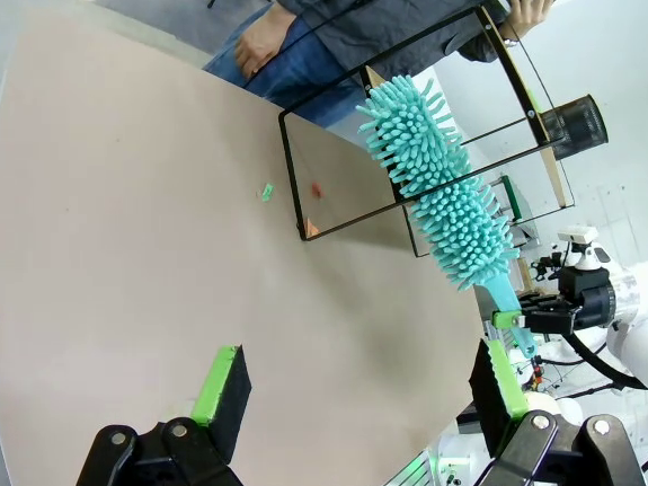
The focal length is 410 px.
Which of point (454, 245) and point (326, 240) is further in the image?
point (326, 240)

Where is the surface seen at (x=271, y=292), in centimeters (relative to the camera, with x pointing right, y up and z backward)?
(-6.3, -5.9, -47.9)

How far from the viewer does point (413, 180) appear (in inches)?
18.80

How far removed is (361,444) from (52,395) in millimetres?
415

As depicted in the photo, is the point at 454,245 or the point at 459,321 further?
the point at 459,321

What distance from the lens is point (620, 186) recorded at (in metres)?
2.81

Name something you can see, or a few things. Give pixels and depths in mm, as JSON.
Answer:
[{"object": "duster", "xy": [456, 226], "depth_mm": 473}]

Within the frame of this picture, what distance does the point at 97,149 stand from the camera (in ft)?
1.12

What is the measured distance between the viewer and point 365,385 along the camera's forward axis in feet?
1.89

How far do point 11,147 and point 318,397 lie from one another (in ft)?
1.43

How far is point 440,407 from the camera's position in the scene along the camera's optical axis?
2.493ft

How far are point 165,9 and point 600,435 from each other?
1.98 m

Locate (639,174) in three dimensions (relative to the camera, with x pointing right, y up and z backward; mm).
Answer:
(2676, 573, -2693)

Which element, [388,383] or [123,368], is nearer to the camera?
[123,368]

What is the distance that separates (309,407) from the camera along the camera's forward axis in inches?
18.36

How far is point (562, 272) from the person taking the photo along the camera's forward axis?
20.38 inches

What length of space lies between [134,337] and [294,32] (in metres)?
0.58

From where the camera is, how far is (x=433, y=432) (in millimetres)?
705
